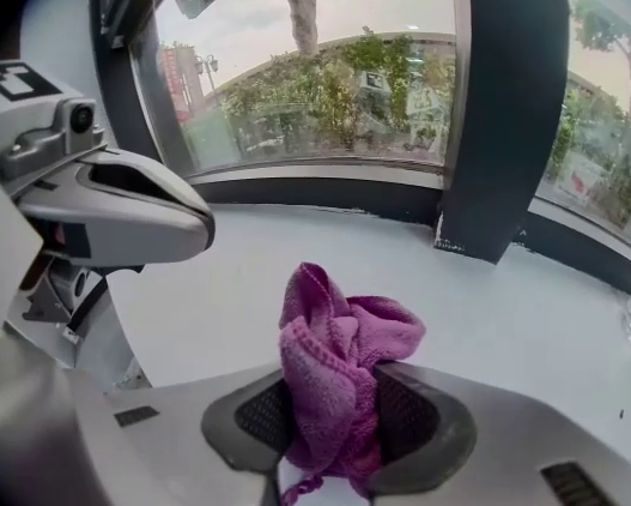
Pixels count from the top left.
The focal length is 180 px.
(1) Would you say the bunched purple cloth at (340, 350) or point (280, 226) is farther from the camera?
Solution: Point (280, 226)
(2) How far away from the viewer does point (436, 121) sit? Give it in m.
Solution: 0.188 m
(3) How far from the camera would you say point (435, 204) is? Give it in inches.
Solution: 7.2 in
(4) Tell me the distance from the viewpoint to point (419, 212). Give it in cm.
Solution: 20.0 cm
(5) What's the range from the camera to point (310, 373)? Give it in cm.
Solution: 6.0 cm
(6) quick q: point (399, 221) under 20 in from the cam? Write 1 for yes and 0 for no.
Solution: 1
